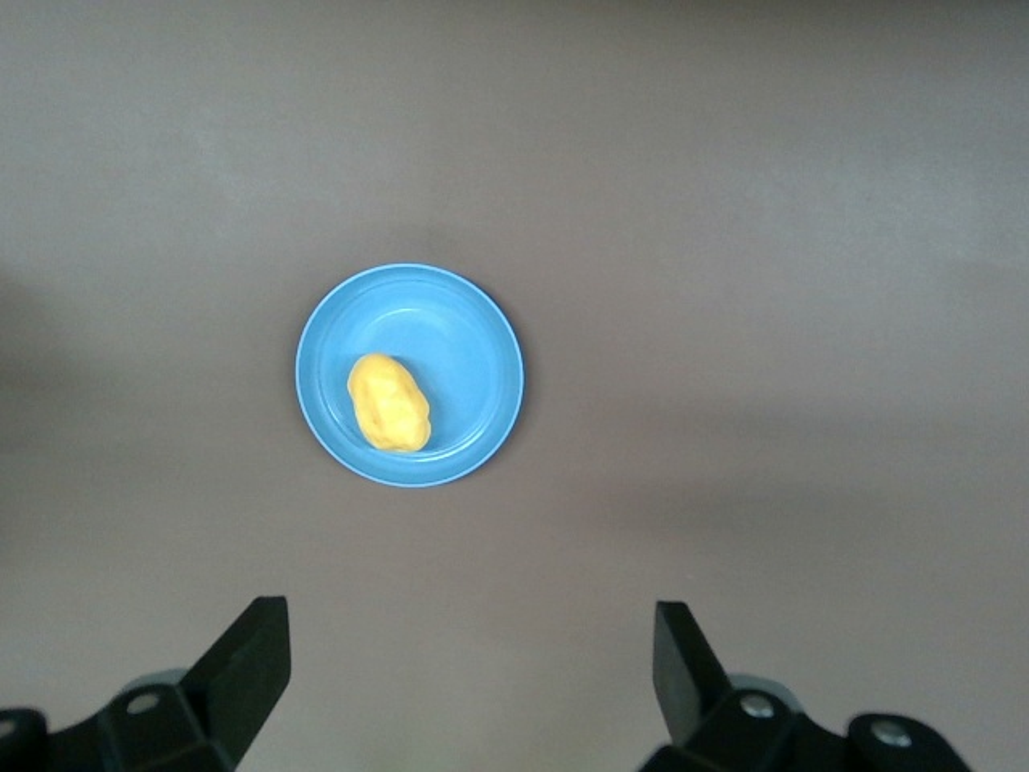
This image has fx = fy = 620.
Find the true width of the light-blue plate at (420, 314).
Options: 9 cm | 20 cm | 42 cm | 4 cm
Answer: 20 cm
